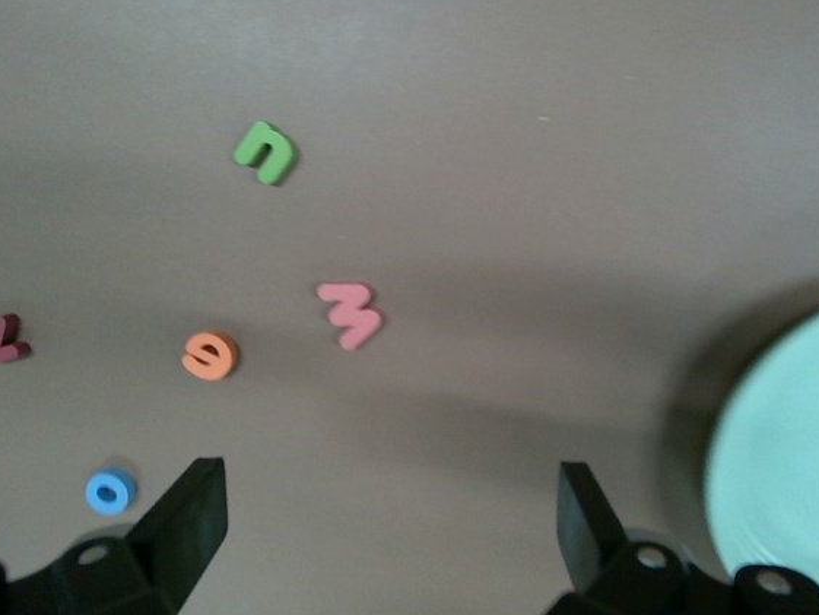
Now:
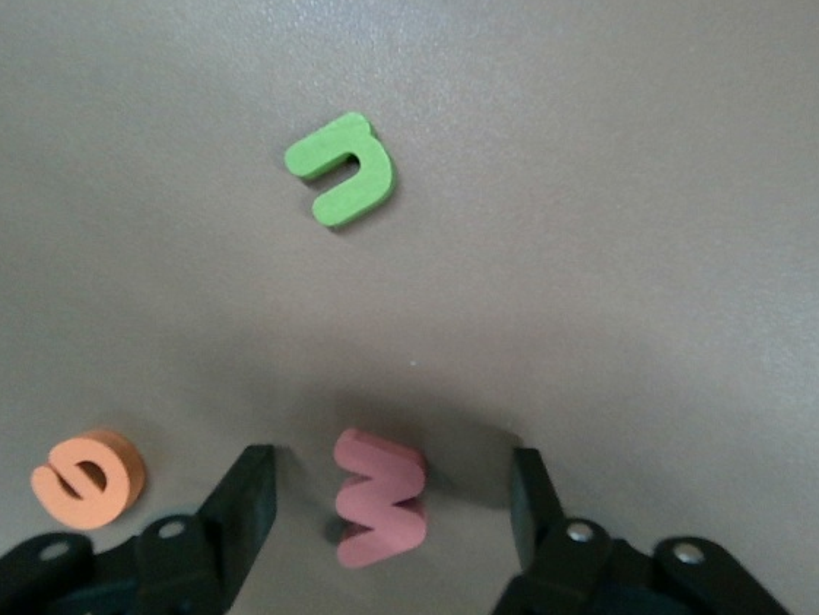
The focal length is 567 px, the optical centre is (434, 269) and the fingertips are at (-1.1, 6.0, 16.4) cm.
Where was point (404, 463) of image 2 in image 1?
[356, 288]
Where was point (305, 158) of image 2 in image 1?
[244, 154]
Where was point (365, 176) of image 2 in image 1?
[278, 152]
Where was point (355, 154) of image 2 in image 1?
[268, 142]
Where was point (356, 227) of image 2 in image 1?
[284, 179]
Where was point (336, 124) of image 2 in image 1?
[253, 130]
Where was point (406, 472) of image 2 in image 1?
[359, 292]
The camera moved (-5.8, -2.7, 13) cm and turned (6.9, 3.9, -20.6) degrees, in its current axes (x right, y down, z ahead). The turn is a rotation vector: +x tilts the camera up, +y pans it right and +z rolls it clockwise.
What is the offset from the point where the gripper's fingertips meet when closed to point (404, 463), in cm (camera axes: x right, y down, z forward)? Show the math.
Same point in image 1: (356, 288)
Lens distortion: small
With the camera's turn undone = (356, 288) rotated by (-6.9, -3.9, 20.6) degrees = (302, 320)
Parallax in y = 320 - 463 = -143 px
Pixels from centre = 320 - 269 = 51 px
Depth = (focal length · move down - pixels from centre · move ahead) / parallax = (567 · (-2.7) - 51 · 13) / (-143) = (-1530.9 - 663) / (-143) = -2193.9 / (-143) = 15.3 cm
Right of the camera = (x - centre x) · depth / focal length = (404 - 434) · 15.3 / 567 = -0.8 cm
Down from the camera = (y - centre y) · depth / focal length = (463 - 269) · 15.3 / 567 = 5.2 cm
From the fingertips = (right, down, depth) - fingertips = (-0.8, 5.2, 15.3) - (-1.1, 6.0, 16.4) = (0.3, -0.8, -1.1) cm
Between the fingers? yes
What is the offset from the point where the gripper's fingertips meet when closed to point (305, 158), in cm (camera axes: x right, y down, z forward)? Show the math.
Same point in image 1: (244, 154)
Lens distortion: small
With the camera's turn undone = (244, 154) rotated by (-6.9, -3.9, 20.6) degrees = (247, 155)
Parallax in x = 247 - 305 = -58 px
Pixels from centre = 247 - 434 = -187 px
Depth = (focal length · move right - pixels from centre · move ahead) / parallax = (567 · (-5.8) - (-187) · 13) / (-58) = (-3288.6 - (-2431)) / (-58) = -857.6 / (-58) = 14.8 cm
Right of the camera = (x - centre x) · depth / focal length = (305 - 434) · 14.8 / 567 = -3.4 cm
Down from the camera = (y - centre y) · depth / focal length = (158 - 269) · 14.8 / 567 = -2.9 cm
From the fingertips = (right, down, depth) - fingertips = (-3.4, -2.9, 14.8) - (-1.1, 6.0, 16.4) = (-2.3, -8.9, -1.6) cm
Between the fingers? no
